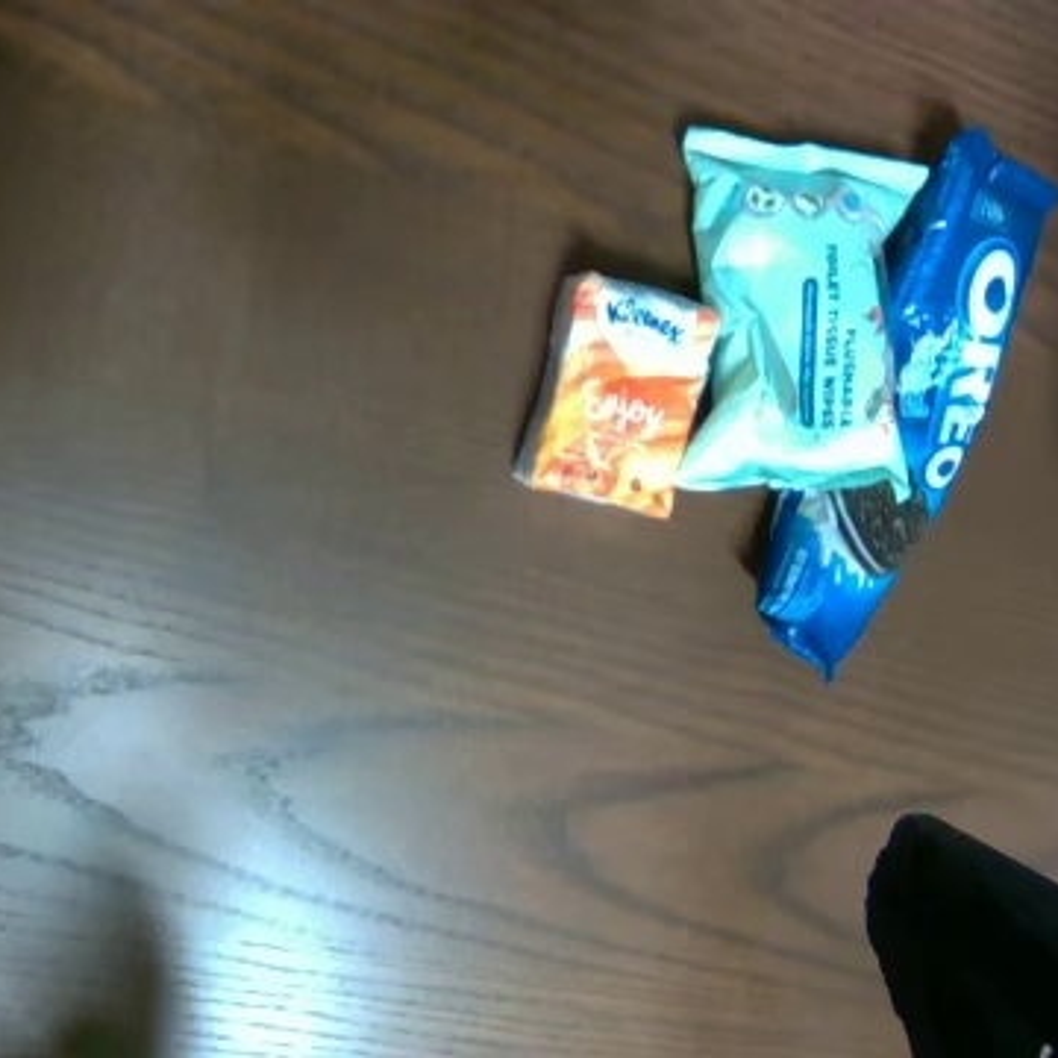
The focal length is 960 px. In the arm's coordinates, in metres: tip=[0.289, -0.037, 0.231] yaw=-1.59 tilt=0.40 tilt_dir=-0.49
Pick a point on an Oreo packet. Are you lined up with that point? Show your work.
Oreo packet: at (965, 245)
Where the gripper would land: (279, 557)
Error right in the picture ≈ 0.231 m
Error up in the picture ≈ 0.108 m
Picture right, in the arm's axes = (cos(yaw), sin(yaw)) = (cos(-1.59), sin(-1.59)) = (-0.019, -1.000)
Picture up, in the arm's axes = (-sin(yaw), cos(yaw)) = (1.000, -0.019)
Move = error right × picture right + error up × picture up = 0.231 × (-0.019, -1.000) + 0.108 × (1.000, -0.019) = (0.104, -0.233) m
Target = tip + move = (0.289, -0.037) + (0.104, -0.233) = (0.393, -0.270) m
Length of the move = √(0.104² + (-0.233)²) = 0.255 m
Lined up (within 0.02 m)? 0.255 ≥ 0.02, so no
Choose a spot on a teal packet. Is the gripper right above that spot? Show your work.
Teal packet: at (800, 204)
Where the gripper would land: (279, 557)
Error right in the picture ≈ 0.167 m
Error up in the picture ≈ 0.118 m
Picture right, in the arm's axes = (cos(yaw), sin(yaw)) = (cos(-1.59), sin(-1.59)) = (-0.019, -1.000)
Picture up, in the arm's axes = (-sin(yaw), cos(yaw)) = (1.000, -0.019)
Move = error right × picture right + error up × picture up = 0.167 × (-0.019, -1.000) + 0.118 × (1.000, -0.019) = (0.115, -0.169) m
Target = tip + move = (0.289, -0.037) + (0.115, -0.169) = (0.404, -0.206) m
Length of the move = √(0.115² + (-0.169)²) = 0.204 m
Lined up (within 0.02 m)? 0.204 ≥ 0.02, so no
